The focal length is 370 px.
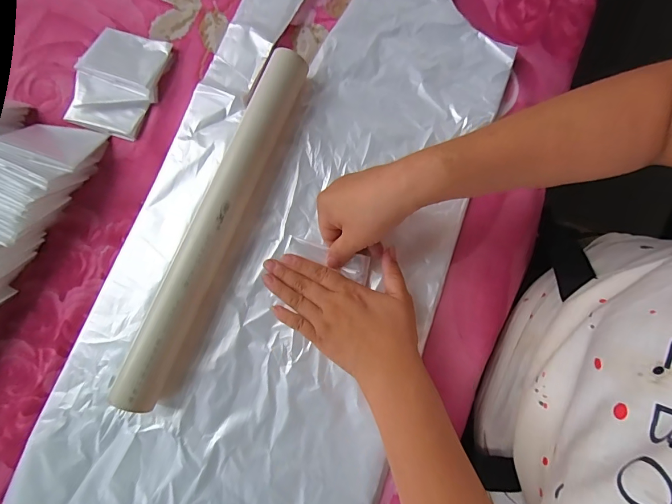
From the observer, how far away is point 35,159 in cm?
34.7

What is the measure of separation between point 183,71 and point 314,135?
165mm

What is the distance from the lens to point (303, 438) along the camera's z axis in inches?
13.07

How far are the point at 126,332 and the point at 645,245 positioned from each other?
1.677 feet

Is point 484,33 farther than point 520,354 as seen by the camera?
Yes

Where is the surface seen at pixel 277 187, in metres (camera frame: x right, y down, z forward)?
(-0.059, -0.064, 0.369)

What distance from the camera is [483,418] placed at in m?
0.36

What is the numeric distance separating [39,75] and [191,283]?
12.18 inches

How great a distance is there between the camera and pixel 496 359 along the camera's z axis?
1.210 feet

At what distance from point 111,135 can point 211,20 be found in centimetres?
16.9

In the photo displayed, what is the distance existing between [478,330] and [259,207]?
9.66 inches

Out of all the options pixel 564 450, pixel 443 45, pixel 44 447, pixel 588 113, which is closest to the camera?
pixel 564 450

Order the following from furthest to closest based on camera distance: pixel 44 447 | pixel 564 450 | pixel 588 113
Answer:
pixel 44 447 → pixel 588 113 → pixel 564 450

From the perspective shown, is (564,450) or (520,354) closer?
(564,450)

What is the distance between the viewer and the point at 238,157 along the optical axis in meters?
0.35

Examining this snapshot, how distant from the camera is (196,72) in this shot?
0.40 metres

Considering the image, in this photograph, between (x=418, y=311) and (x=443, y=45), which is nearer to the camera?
(x=418, y=311)

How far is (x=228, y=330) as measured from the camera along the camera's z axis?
34.7 centimetres

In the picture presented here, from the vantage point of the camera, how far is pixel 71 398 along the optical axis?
33.7 cm

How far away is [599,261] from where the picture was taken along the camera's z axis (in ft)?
1.19

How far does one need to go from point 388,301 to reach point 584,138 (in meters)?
0.19

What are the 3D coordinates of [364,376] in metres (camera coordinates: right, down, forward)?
(0.022, 0.098, 0.291)

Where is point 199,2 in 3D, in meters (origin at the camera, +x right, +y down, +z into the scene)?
(-0.155, -0.283, 0.416)
